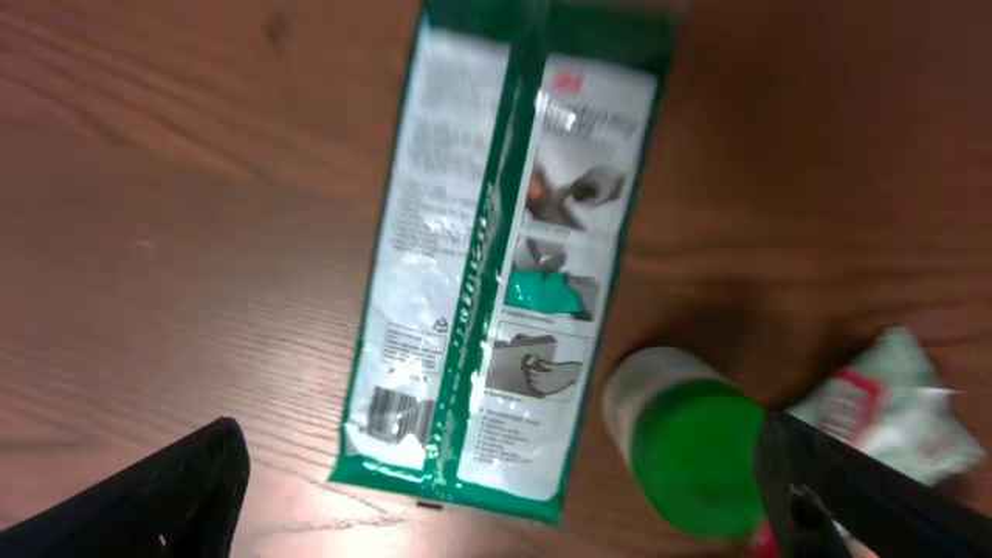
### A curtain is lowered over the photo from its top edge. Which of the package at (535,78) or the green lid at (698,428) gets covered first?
the package

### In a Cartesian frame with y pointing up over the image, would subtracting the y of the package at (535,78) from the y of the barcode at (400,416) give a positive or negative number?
negative

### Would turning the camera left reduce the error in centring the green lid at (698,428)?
no

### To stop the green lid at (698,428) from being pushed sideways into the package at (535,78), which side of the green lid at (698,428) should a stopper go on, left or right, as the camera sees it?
left

